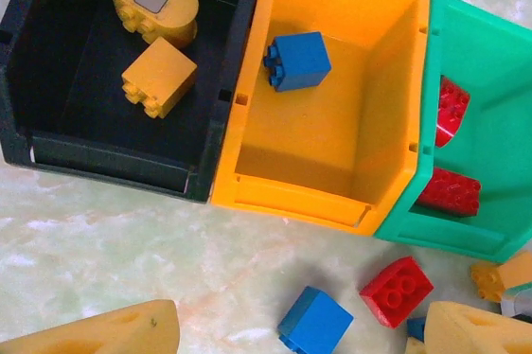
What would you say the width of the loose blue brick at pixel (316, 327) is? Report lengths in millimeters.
40 mm.
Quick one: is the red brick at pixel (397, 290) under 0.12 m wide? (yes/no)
Yes.
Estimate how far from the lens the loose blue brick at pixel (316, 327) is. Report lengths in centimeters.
25.1 cm.
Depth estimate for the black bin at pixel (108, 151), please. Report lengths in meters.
0.220 m.
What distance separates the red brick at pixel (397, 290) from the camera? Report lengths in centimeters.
28.5 cm.
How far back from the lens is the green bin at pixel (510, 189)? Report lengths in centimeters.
30.3 cm.
